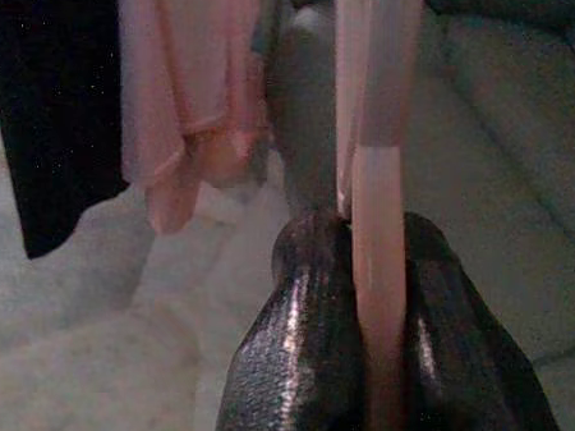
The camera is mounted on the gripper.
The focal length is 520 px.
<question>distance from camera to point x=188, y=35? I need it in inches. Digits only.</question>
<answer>21.0</answer>
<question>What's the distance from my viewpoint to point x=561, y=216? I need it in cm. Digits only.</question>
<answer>55.5</answer>
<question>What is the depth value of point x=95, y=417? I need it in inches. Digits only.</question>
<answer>29.1</answer>
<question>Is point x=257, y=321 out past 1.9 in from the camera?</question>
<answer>Yep</answer>
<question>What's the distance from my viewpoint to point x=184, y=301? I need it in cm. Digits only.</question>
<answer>86.8</answer>
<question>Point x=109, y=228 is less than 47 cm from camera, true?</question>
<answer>Nope</answer>
